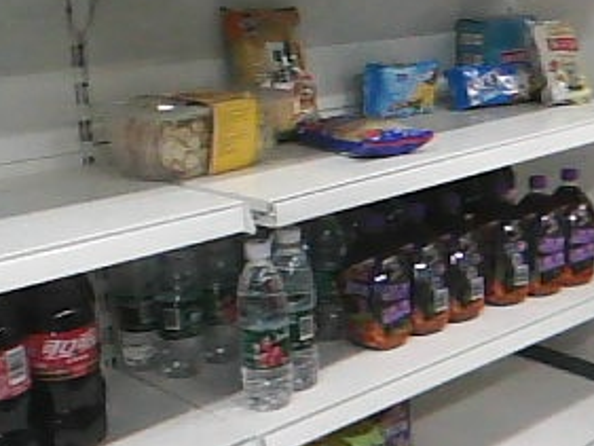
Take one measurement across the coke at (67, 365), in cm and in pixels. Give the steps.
Actual size: about 7.3 cm
Edges: (31, 369), (98, 362)
Size in the image = sqrt((98 - 31)^2 + (369 - 362)^2) = 67 px
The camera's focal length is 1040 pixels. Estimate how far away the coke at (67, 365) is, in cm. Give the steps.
Distance = focal length * actual size / size in the image = 1040 * 7.3 / 67 = 113.3 cm
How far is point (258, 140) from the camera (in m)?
1.362
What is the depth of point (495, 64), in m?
1.836
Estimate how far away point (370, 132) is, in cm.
141.8
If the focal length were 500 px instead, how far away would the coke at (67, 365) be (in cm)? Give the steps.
Distance = focal length * actual size / size in the image = 500 * 7.3 / 67 = 54.5 cm
